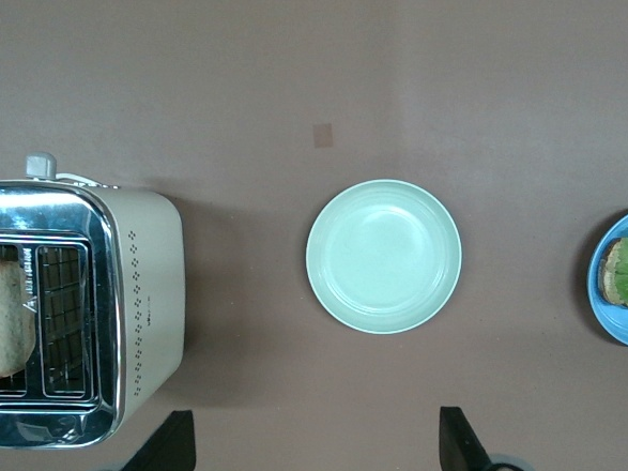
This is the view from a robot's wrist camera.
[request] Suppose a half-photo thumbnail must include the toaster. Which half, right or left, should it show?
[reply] Left
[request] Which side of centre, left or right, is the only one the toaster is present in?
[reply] Left
